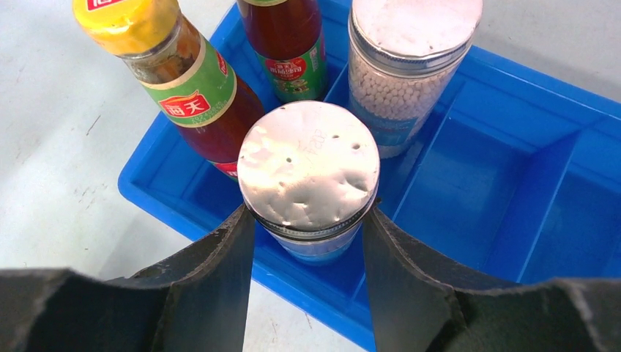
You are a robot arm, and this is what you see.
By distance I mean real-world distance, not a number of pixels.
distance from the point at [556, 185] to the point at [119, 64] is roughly 40.6 centimeters
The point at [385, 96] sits 16.8 centimeters from the camera.
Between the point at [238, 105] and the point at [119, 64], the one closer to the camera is the point at [238, 105].
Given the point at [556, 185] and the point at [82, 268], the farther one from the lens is the point at [82, 268].
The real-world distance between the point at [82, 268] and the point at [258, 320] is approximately 17.1 centimeters.
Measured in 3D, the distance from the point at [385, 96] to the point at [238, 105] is 7.8 centimeters.
